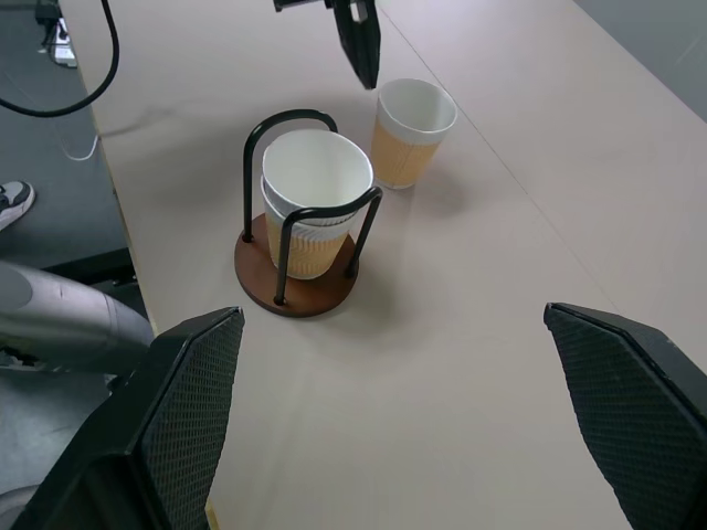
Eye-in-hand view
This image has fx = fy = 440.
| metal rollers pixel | Not in this picture. |
| the cup at (315, 178) distance from lens (millimeters) | 295 |
